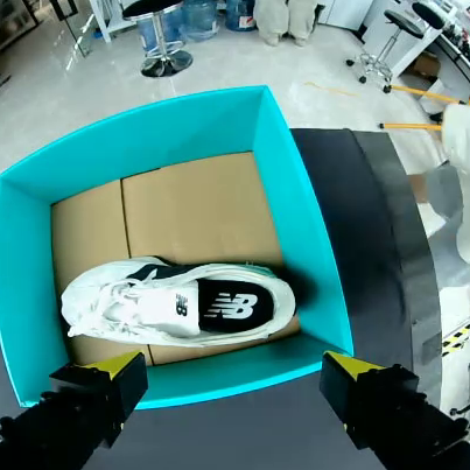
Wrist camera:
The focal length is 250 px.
### Compare the white logo seen at (233, 308) with the shoebox seen at (195, 177): which one is closer to the camera?
The white logo

### Measure the width of the tongue seen at (168, 310) from the image. [cm]
Approximately 4.5 cm

### Tell me the distance from the camera to the tongue seen at (168, 310). [cm]
Approximately 22.8 cm

